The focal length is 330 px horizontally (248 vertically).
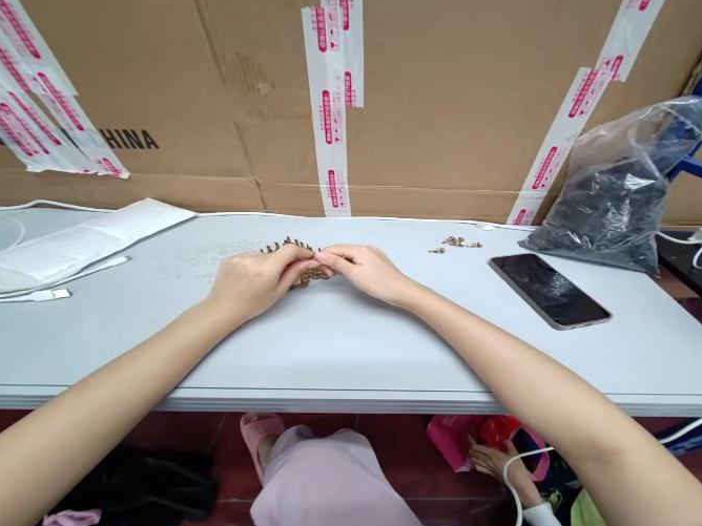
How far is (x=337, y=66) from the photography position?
1.360 feet

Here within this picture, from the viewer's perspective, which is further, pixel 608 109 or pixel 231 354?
pixel 608 109

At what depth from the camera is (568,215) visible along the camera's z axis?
419 millimetres

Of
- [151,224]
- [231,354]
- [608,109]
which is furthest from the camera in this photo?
[151,224]

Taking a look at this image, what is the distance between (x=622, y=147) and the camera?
36.2 centimetres

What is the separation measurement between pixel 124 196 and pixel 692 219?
0.980 metres

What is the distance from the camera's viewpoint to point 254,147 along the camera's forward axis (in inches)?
20.41

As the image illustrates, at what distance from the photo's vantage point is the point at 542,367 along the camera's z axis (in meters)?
0.236

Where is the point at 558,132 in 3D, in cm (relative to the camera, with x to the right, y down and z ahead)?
(29.0, -24.2, 42.7)

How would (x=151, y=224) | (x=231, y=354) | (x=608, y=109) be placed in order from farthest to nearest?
(x=151, y=224), (x=608, y=109), (x=231, y=354)

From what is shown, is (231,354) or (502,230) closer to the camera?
(231,354)

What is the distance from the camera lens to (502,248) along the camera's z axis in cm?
47.3

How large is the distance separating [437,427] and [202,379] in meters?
0.788

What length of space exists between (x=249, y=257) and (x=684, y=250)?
63.8 cm

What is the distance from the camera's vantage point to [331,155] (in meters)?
0.504

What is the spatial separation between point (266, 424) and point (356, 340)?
68.7 cm

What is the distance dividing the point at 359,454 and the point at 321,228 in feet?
1.449

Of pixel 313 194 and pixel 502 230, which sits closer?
pixel 502 230

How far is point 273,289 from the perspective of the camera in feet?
1.075

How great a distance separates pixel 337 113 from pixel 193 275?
1.110ft

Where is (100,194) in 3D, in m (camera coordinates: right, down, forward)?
(-0.391, -0.143, 0.600)

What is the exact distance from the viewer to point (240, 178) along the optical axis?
0.569 meters

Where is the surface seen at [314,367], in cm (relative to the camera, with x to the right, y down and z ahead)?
(-3.1, 12.4, 29.7)
